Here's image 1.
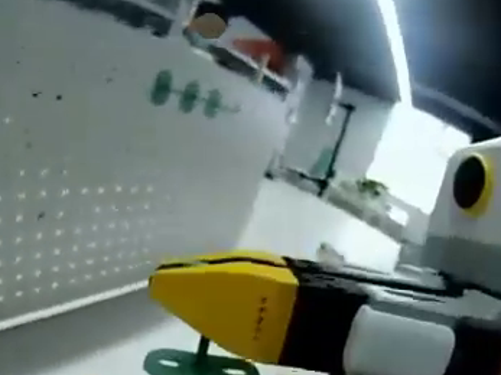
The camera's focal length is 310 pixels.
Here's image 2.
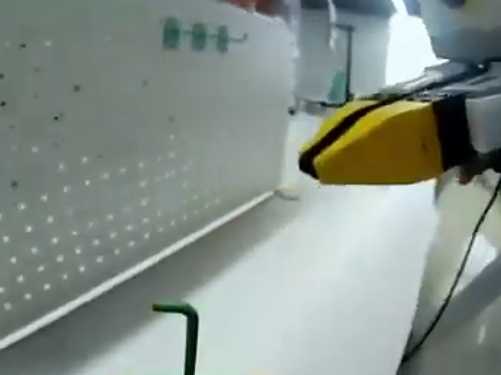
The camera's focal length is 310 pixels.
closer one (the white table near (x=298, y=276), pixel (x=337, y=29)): The white table near (x=298, y=276).
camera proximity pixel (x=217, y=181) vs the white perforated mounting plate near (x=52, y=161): The white perforated mounting plate near (x=52, y=161).
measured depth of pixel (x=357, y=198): 74 cm.
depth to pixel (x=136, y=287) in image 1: 46 cm.
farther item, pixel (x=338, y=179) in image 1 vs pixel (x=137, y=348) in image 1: Pixel (x=338, y=179) in image 1.
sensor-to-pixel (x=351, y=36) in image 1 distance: 361 cm.
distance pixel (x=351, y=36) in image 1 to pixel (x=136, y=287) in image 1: 416 cm.
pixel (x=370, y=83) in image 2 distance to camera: 485 cm.
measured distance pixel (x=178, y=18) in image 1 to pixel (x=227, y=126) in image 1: 252 cm.
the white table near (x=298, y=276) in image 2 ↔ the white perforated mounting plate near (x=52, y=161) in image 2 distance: 35 cm.
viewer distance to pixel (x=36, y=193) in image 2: 25 cm.
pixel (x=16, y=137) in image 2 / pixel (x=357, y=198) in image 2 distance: 71 cm.
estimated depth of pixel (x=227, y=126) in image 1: 50 cm.
